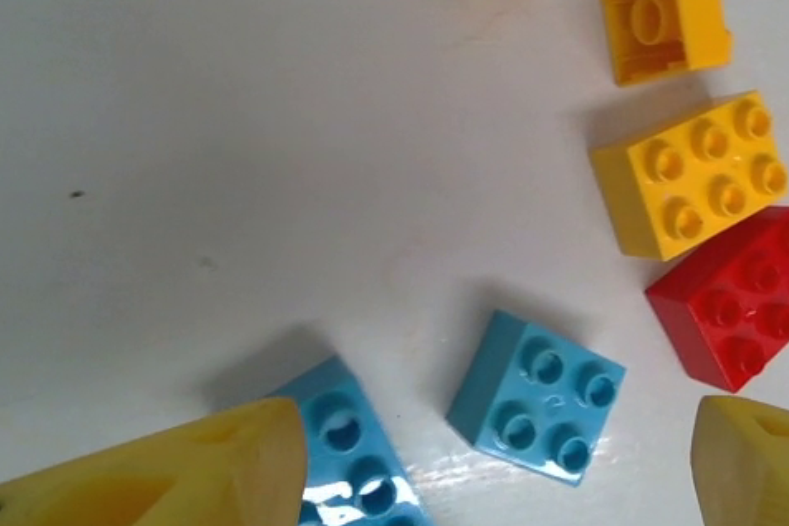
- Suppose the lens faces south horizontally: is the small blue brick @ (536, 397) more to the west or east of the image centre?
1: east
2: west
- 2: west
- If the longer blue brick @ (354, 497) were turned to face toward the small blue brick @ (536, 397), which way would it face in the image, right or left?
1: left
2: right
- 2: right
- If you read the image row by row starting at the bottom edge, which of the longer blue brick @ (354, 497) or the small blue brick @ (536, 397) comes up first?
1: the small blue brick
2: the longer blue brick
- 2: the longer blue brick
